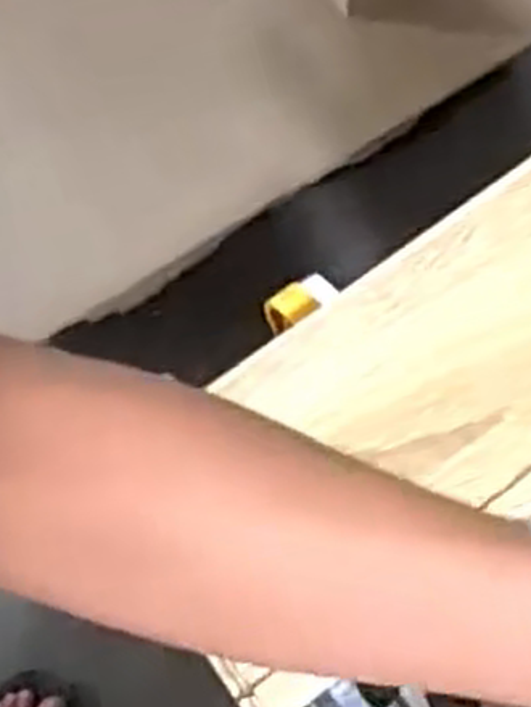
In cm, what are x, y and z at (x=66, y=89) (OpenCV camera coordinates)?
(-27.5, -36.7, 170.9)

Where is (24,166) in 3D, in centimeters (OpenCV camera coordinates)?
(-34.2, -26.7, 175.9)

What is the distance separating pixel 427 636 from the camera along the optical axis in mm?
385

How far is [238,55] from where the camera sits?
1.631 meters

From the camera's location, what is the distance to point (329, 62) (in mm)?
1613

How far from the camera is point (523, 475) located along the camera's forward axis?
1.522 feet

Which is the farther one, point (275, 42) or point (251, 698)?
point (275, 42)

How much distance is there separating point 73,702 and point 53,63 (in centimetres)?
84.4

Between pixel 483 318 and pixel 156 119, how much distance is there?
50.12 inches

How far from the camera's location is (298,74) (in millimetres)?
1629

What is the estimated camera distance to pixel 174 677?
149.9 centimetres

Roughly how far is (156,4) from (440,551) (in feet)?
4.444

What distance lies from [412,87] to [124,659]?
811mm

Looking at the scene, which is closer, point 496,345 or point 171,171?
point 496,345

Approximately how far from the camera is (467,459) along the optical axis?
1.530 ft

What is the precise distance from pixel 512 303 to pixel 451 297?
2.4cm

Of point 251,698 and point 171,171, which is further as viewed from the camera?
point 171,171

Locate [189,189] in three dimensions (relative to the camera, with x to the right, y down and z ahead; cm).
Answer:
(-10.6, -22.9, 171.5)

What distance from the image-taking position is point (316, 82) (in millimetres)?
1628

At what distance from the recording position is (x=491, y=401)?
0.473 m
